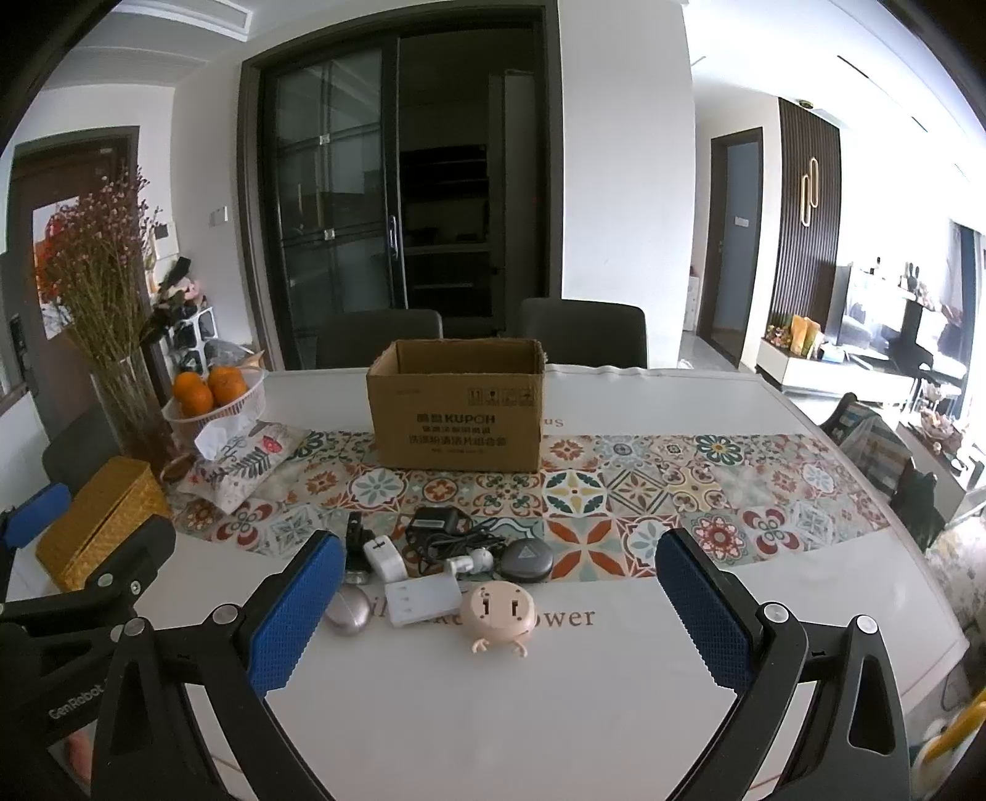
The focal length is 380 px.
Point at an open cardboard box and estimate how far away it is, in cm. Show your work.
Location: (456, 406)
Endpoints: (369, 405), (543, 405)
Size in the image = 543 - 369 = 174 px
Physical size ≈ 23.1 cm
Distance = focal length * physical size / size in the image = 380 * 23.1 / 174 = 50.4 cm
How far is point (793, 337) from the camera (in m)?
2.059
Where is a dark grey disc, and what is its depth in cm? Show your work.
Location: (524, 559)
Endpoints: (498, 560), (553, 560)
Size in the image = 553 - 498 = 55 px
Physical size ≈ 5.7 cm
Distance = focal length * physical size / size in the image = 380 * 5.7 / 55 = 39.4 cm
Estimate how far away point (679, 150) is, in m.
1.189
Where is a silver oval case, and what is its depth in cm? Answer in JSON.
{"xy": [347, 608], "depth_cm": 31.8}
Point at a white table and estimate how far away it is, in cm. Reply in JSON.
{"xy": [493, 708], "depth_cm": 26.0}
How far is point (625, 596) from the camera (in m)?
0.357
